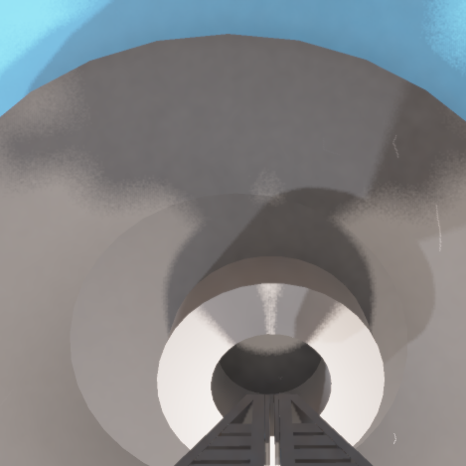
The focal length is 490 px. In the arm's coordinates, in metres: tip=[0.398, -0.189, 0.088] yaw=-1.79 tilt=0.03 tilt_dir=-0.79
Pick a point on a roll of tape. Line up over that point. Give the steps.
Roll of tape: at (263, 309)
Where the gripper would land: (269, 341)
Error right in the image ≈ -0.002 m
Error up in the image ≈ 0.020 m
Image right, in the arm's axes = (cos(yaw), sin(yaw)) = (cos(-1.79), sin(-1.79)) = (-0.217, -0.976)
Image up, in the arm's axes = (-sin(yaw), cos(yaw)) = (0.976, -0.217)
Move = error right × image right + error up × image up = -0.002 × (-0.217, -0.976) + 0.020 × (0.976, -0.217) = (0.020, -0.002) m
New position = tip + move = (0.398, -0.189) + (0.020, -0.002) = (0.418, -0.191) m
Distance to move = √(0.020² + (-0.002)²) = 0.02010 m
Lined up to begin with (within 0.02 m)? 0.02010 ≥ 0.02, so no
